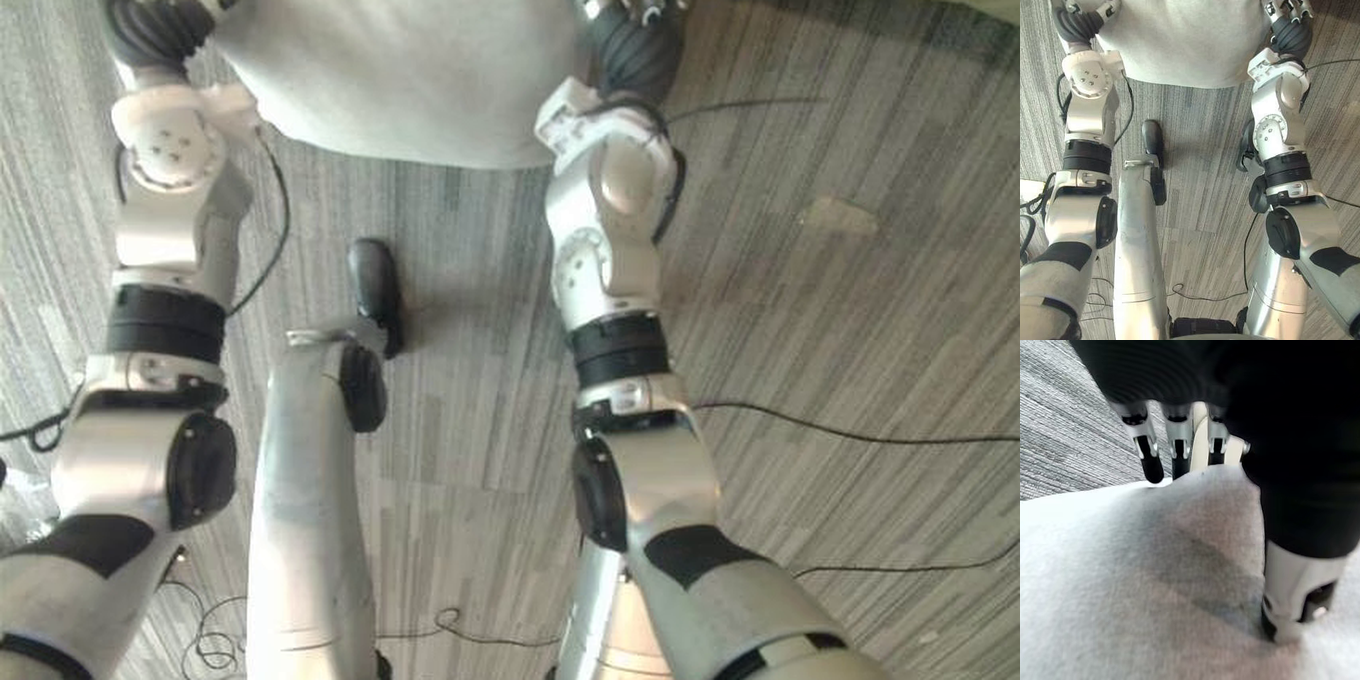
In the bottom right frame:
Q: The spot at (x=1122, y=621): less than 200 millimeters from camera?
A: yes
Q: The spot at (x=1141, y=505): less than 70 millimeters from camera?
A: no
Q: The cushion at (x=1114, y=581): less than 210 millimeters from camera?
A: yes
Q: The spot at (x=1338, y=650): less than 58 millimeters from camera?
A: no
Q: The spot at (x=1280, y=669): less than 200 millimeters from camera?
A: yes
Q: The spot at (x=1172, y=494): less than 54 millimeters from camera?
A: no
